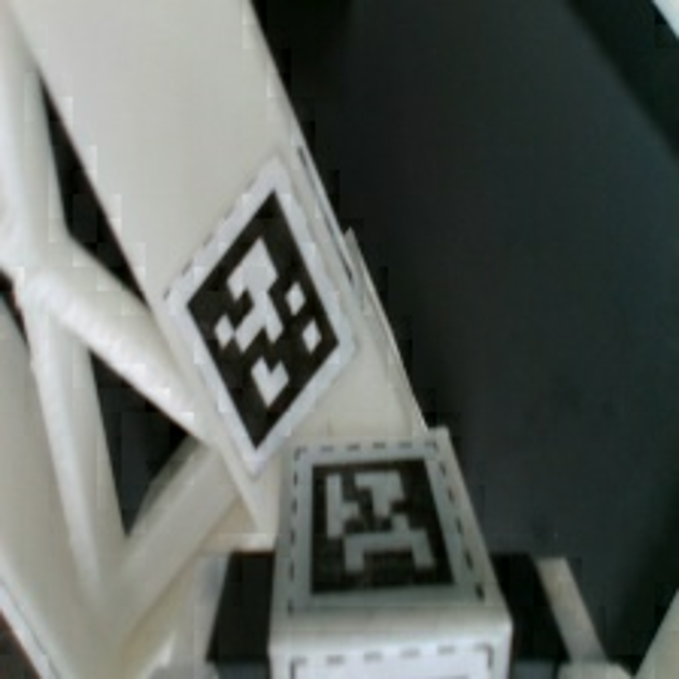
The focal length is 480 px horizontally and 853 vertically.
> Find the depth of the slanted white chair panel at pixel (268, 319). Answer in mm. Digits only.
87
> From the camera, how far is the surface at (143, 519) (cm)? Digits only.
10.4
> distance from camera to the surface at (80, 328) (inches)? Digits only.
3.7
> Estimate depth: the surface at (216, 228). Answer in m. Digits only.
0.084
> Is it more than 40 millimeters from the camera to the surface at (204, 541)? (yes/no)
yes
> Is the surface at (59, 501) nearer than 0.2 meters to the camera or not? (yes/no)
yes
